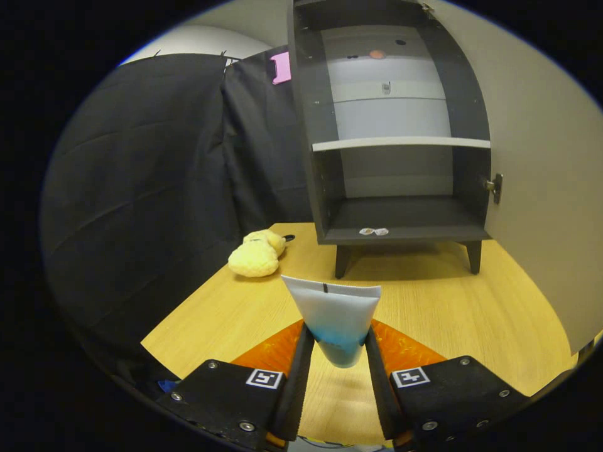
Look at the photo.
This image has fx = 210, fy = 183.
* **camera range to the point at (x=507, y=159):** 7 in
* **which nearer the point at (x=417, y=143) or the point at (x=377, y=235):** The point at (x=417, y=143)
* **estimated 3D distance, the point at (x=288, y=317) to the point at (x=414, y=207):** 15 in
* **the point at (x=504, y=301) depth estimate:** 8 in
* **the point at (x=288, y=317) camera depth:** 13 in
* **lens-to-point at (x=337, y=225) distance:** 17 in
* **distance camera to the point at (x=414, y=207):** 17 in
